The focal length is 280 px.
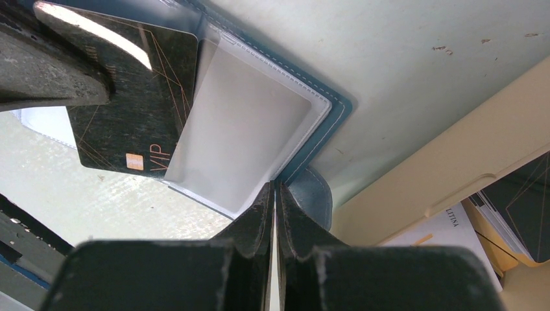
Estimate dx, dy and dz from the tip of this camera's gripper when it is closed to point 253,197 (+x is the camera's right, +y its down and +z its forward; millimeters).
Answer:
(-12, 7, 7)

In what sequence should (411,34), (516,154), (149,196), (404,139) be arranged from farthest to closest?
(149,196) → (404,139) → (411,34) → (516,154)

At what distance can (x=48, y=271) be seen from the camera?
0.811 ft

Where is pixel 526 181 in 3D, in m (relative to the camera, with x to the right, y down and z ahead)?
(0.091, 0.009, 0.101)

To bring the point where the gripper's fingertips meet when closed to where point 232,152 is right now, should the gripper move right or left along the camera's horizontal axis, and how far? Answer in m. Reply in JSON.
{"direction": "left", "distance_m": 0.021}

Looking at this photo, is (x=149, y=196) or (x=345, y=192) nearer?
(x=345, y=192)

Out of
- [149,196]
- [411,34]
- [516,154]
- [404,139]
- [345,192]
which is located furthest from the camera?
[149,196]

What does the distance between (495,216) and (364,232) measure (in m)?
0.052

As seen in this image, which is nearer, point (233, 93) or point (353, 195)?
point (233, 93)

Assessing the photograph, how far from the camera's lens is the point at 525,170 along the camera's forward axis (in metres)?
0.100

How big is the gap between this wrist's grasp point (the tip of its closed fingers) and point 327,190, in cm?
2.9

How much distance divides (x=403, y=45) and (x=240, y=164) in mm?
91

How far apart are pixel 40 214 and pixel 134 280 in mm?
241

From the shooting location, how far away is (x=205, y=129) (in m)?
0.135

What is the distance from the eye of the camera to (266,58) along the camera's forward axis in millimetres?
117

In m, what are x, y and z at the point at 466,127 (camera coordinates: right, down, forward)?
(0.076, -0.011, 0.112)

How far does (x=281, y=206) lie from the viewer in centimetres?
10.7

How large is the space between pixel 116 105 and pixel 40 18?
39mm

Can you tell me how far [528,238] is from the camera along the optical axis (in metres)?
0.112

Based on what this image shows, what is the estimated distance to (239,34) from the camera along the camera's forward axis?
0.115 metres

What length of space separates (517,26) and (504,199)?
0.212 ft

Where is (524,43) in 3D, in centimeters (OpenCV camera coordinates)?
(9.4, -4.3, 10.5)

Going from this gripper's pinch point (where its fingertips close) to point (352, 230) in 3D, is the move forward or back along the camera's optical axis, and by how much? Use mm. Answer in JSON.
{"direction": "back", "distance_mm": 19}

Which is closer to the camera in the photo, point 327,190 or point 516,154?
point 516,154

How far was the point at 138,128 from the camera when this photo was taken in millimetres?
135

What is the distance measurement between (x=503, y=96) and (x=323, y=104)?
0.069 metres

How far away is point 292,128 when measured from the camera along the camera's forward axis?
5.13 inches
